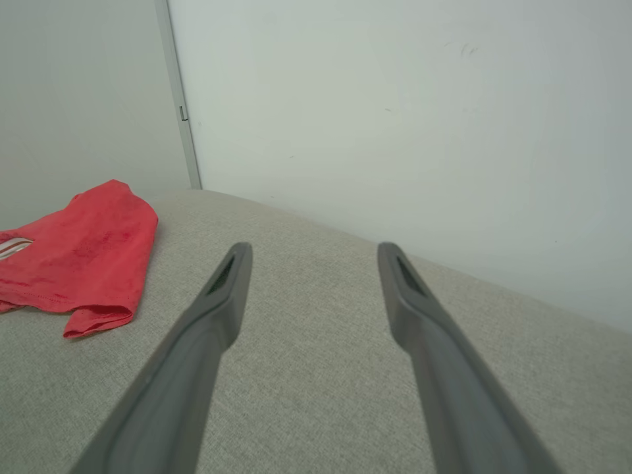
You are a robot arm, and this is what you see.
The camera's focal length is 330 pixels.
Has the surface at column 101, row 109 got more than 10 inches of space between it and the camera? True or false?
True
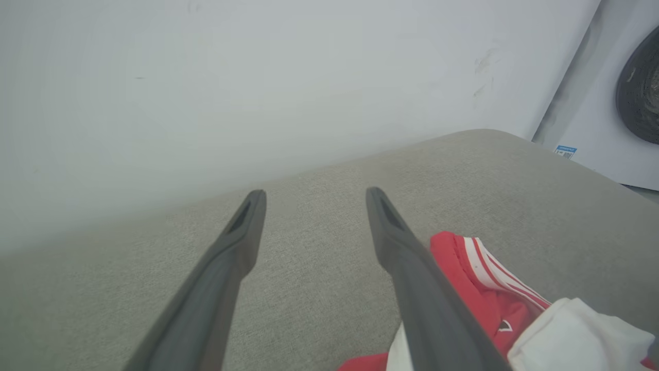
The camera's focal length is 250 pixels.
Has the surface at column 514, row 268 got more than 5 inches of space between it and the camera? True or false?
True
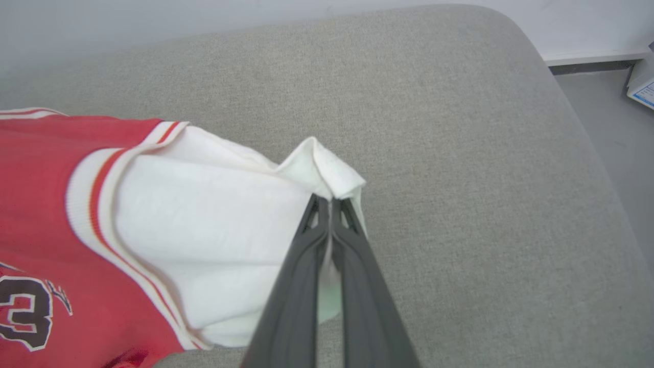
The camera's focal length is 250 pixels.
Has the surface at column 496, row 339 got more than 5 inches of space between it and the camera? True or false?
True
